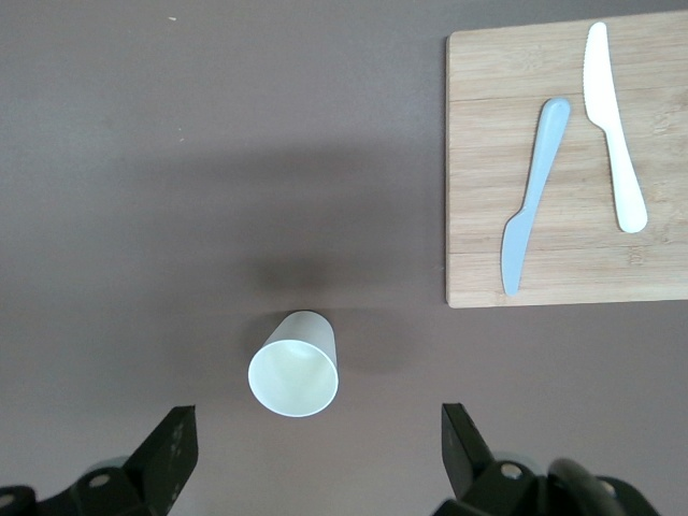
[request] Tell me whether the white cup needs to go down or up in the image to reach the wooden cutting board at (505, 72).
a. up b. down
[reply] a
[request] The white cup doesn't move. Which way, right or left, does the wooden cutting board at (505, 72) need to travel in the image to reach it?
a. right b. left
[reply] b
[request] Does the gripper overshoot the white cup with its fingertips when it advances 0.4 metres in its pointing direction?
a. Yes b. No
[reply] a
